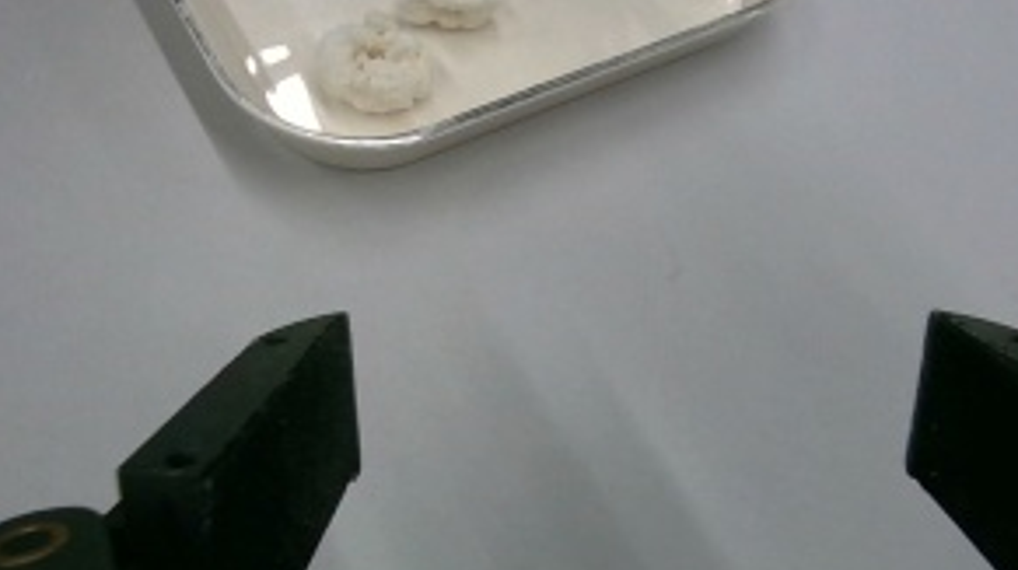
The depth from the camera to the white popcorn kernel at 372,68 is 159 millimetres.
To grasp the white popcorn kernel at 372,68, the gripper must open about 23 millimetres.
